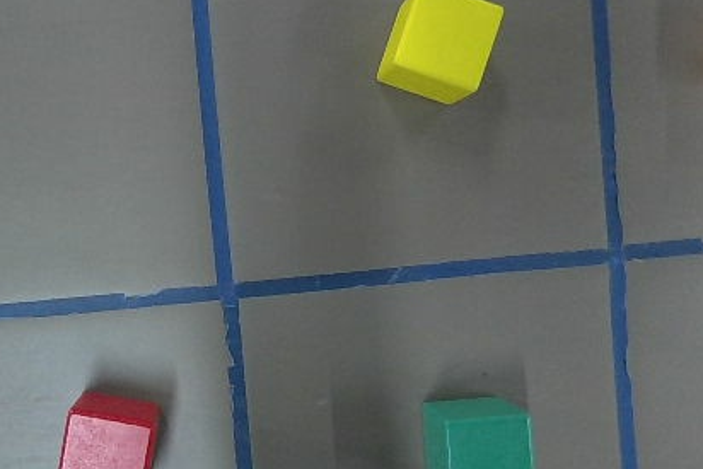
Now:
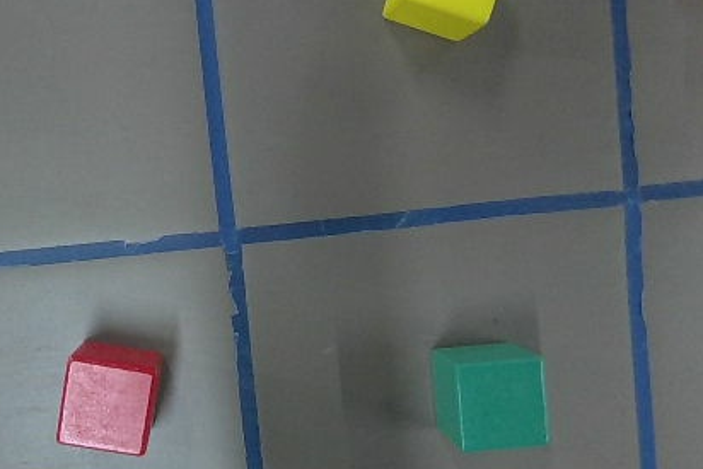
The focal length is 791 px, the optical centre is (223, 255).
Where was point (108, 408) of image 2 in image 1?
[106, 460]
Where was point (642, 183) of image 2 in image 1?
[626, 242]
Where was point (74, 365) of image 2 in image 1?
[73, 418]
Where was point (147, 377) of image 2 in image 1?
[145, 431]
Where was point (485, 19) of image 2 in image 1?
[475, 86]
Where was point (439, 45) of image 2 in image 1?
[430, 108]
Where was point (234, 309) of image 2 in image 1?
[231, 362]
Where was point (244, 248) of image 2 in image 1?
[241, 302]
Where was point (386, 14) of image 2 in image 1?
[380, 78]
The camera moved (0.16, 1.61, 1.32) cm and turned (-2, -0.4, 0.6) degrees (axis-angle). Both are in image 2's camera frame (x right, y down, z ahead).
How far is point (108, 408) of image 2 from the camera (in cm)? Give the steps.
In image 1: (106, 460)
Lens distortion: small
With the camera's turn undone = (106, 460) rotated by (2, 0.4, -0.6) degrees = (115, 432)
Disparity in y = 432 − 408 = 24 px
Pixels from centre = 432 − 255 = 177 px
Depth = (focal length × move down − pixels from centre × move ahead) ÷ disparity = (791 × 1.61 − 177 × 1.32) ÷ 24 = (1273.51 − 233.64) ÷ 24 = 1039.87 ÷ 24 = 43.3 cm
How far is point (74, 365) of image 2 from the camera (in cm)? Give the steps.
In image 1: (73, 418)
Lens distortion: small
With the camera's turn undone = (73, 418) rotated by (2, 0.4, -0.6) degrees = (81, 391)
Disparity in y = 391 − 365 = 26 px
Pixels from centre = 391 − 255 = 136 px
Depth = (focal length × move down − pixels from centre × move ahead) ÷ disparity = (791 × 1.61 − 136 × 1.32) ÷ 26 = (1273.51 − 179.52) ÷ 26 = 1093.99 ÷ 26 = 42.1 cm
